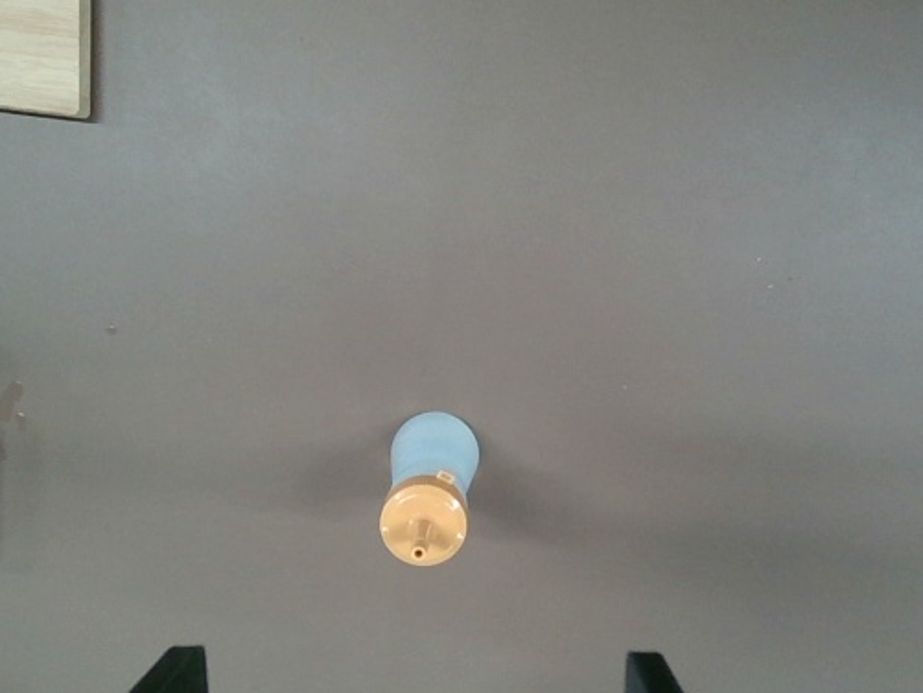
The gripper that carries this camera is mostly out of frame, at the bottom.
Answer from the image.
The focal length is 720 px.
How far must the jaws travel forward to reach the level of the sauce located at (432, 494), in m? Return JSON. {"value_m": 0.261}
